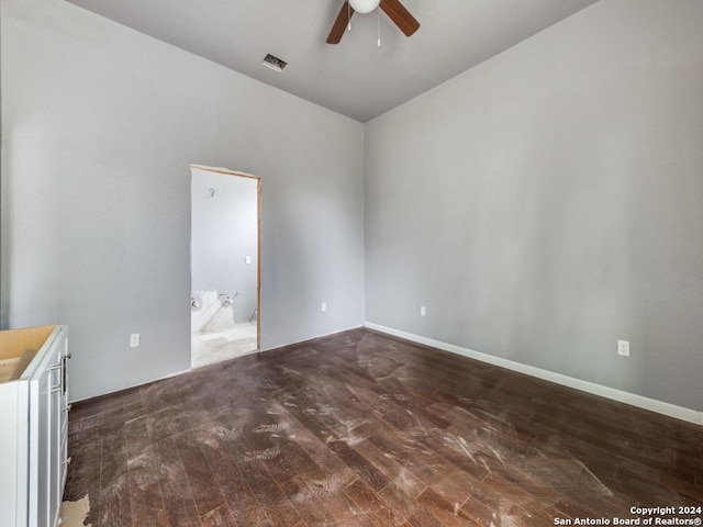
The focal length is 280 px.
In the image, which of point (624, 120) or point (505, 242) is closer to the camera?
point (624, 120)

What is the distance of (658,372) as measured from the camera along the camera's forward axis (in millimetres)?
2145

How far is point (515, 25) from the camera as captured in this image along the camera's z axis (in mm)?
2521

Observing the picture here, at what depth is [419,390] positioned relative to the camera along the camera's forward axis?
99.3 inches

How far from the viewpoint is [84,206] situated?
233 cm

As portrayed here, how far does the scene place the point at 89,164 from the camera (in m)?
2.35

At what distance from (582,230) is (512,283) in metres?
0.75

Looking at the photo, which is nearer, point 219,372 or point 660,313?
point 660,313

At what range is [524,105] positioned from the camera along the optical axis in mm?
2766

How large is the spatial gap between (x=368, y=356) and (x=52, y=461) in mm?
2580

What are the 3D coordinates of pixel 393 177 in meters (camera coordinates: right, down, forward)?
(0.60, -1.23, 4.04)

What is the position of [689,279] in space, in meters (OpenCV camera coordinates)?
(2.42, 0.11, 2.04)

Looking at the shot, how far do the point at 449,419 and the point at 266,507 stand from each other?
134cm

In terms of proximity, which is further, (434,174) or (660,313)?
(434,174)

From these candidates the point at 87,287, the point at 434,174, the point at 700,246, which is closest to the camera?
the point at 700,246

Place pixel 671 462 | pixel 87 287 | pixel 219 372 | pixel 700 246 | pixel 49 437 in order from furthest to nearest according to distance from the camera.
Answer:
1. pixel 219 372
2. pixel 87 287
3. pixel 700 246
4. pixel 671 462
5. pixel 49 437

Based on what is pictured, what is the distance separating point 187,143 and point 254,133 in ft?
2.50

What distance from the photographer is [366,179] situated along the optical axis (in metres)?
4.45

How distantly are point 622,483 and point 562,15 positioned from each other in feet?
11.3

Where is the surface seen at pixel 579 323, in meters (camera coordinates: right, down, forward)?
(2.00, 0.53, 2.49)

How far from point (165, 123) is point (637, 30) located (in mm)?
4013

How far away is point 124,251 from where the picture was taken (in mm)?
2512

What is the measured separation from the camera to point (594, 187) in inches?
93.9
